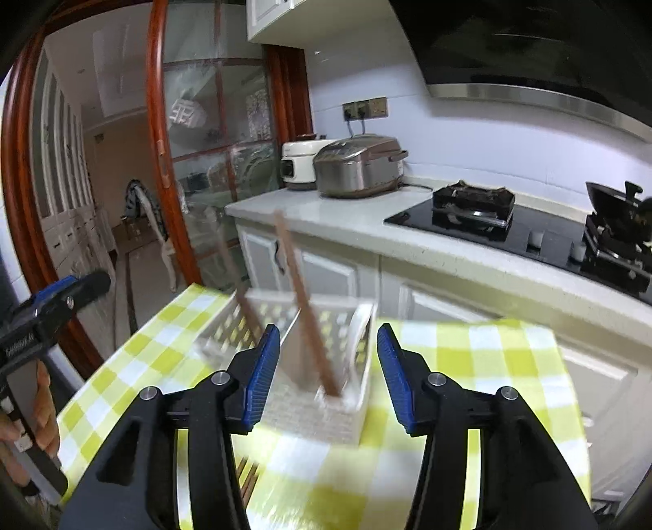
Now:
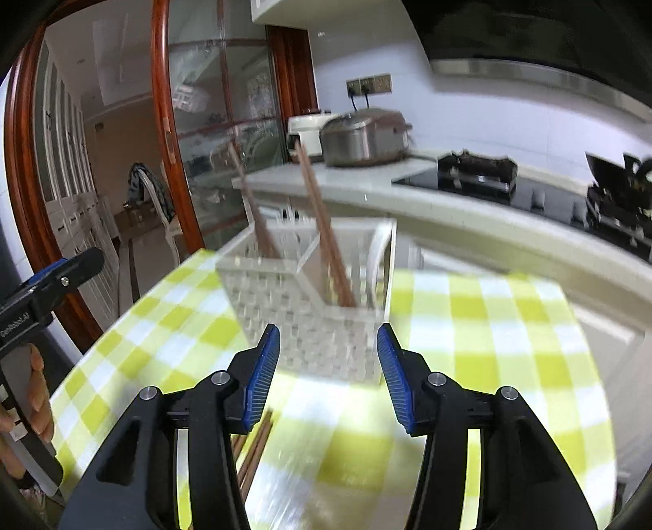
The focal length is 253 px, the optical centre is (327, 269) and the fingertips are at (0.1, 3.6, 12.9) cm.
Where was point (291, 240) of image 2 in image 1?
[271, 310]
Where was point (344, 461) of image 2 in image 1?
[325, 509]
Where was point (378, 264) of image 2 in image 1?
[358, 341]
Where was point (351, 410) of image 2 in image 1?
[330, 467]
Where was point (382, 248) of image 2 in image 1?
[363, 325]
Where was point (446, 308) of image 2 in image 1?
[431, 364]
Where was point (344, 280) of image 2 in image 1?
[322, 357]
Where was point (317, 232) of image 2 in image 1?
[297, 307]
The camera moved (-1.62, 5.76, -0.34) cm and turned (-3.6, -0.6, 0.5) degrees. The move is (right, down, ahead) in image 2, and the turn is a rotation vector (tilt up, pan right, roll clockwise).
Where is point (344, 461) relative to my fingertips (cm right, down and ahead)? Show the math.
Same point in image 1: (325, 509)
Lens distortion: too large to triangulate
Depth by eye: about 17.6 cm
Right of the camera: about 1.5 cm
Down from the camera: about 17.0 cm
Offset = (right, down, depth) - fingertips = (1.5, 17.0, 17.6) - (0.1, 3.6, 12.9) = (1.4, 13.4, 4.7) cm
Between the fingers? no
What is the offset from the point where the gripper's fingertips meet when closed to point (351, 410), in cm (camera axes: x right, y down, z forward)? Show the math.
Same point in image 1: (330, 467)
Lens distortion: too large to triangulate
Depth by eye: about 22.3 cm
Right of the camera: about 2.3 cm
Down from the camera: about 14.0 cm
Offset = (right, down, depth) - fingertips = (2.3, 14.0, 22.3) - (0.1, 3.6, 12.9) = (2.2, 10.4, 9.4) cm
Between the fingers? no
